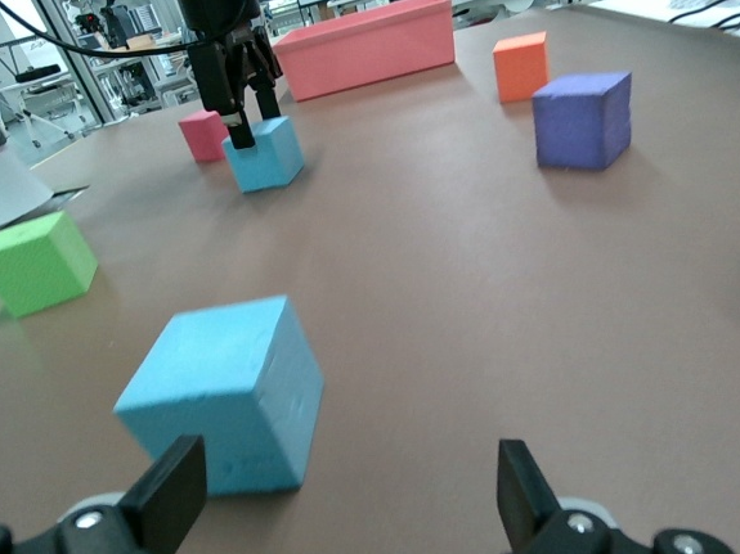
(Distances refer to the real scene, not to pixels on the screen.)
The segment joining pixel 133,459 and pixel 523,84 has a length of fifty-seven centimetres.
Pixel 372,54 is farther from the camera than pixel 133,459 by sixty-two centimetres.
Between pixel 566,257 and pixel 391,489, the distance is eighteen centimetres.
From the viewpoint of this photo, pixel 663,552 is nine centimetres away.
The estimated distance from pixel 372,54 to pixel 488,244 is sixty-five centimetres.
The camera sees pixel 488,244 at a depth of thirty-five centimetres.
The depth of pixel 523,84 is sixty centimetres.
Between pixel 566,257 and pixel 391,489, the one more in the foreground is pixel 391,489.
